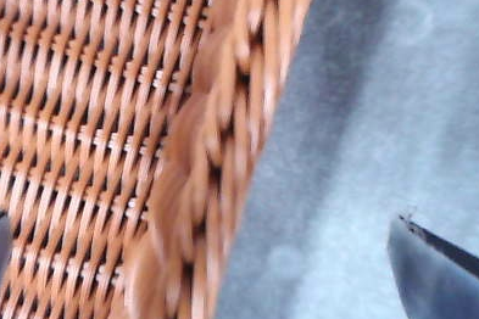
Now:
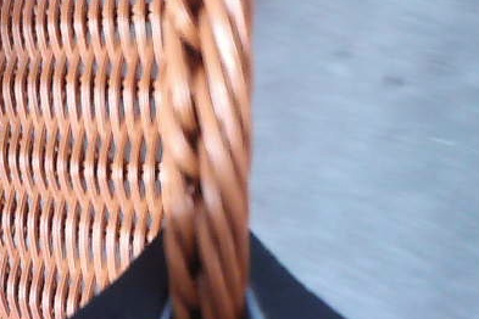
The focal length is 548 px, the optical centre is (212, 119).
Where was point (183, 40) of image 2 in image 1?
moved
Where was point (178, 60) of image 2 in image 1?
moved
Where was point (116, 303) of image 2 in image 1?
on the gripper
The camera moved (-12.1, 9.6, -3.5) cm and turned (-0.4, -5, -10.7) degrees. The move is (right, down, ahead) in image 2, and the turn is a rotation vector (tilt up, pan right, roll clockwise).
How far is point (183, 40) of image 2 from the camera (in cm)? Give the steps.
Same point in image 1: it moved, so can't triangulate
Depth by eye ≈ 9.2 cm
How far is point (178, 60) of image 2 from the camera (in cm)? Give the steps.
Same point in image 1: it moved, so can't triangulate
Depth by eye ≈ 9.2 cm
